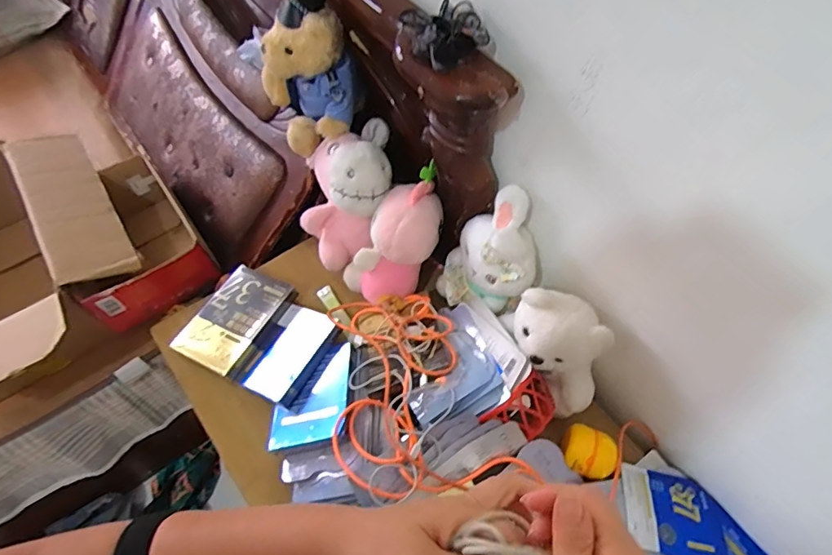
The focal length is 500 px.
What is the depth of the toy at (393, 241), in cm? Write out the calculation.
Edges: (435, 167), (365, 299)
Physical size ~ 23.8 cm
Size in the image = sqrt((435 - 365)**2 + (299 - 167)**2) = 149 px
Depth = focal length * physical size / size in the image = 500 * 23.8 / 149 = 79.9 cm
